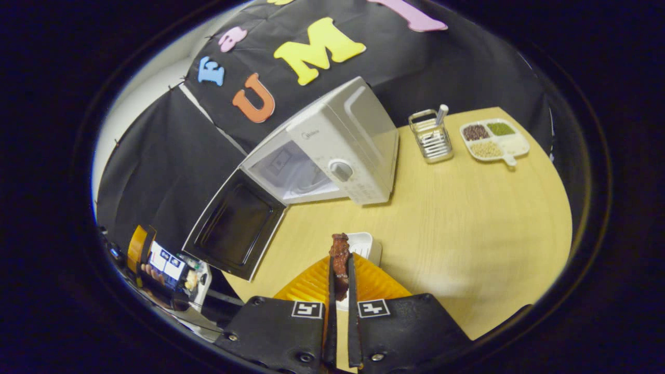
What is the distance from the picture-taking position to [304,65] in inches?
19.58

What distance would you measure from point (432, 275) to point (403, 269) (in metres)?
0.05

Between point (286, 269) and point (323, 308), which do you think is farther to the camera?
point (286, 269)

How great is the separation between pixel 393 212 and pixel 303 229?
0.881 ft

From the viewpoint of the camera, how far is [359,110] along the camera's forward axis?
0.29 metres

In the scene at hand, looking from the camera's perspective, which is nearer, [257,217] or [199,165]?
[257,217]

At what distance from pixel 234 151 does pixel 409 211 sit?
116.5 cm

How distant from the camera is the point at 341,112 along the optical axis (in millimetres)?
242

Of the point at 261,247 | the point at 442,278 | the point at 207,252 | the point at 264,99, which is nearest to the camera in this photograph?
the point at 442,278

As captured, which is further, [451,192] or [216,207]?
[216,207]

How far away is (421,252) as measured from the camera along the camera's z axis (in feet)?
0.73

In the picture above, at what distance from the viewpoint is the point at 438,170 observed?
0.30 m

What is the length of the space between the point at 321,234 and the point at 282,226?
0.21 metres

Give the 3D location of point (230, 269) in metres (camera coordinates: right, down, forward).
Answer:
(-0.343, 0.297, 0.416)

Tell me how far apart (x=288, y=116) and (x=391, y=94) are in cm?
49.3

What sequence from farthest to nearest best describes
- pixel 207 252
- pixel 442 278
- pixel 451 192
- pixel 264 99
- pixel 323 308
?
pixel 264 99 → pixel 207 252 → pixel 451 192 → pixel 442 278 → pixel 323 308

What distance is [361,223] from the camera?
0.35m

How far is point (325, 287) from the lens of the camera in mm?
88

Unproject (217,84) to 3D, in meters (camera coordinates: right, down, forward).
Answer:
(-0.662, -0.681, 0.574)

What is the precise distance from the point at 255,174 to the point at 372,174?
42.1cm

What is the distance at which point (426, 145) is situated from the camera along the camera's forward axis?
332mm

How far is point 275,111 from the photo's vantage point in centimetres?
70.9

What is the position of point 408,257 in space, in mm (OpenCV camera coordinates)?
(120, 125, 233)
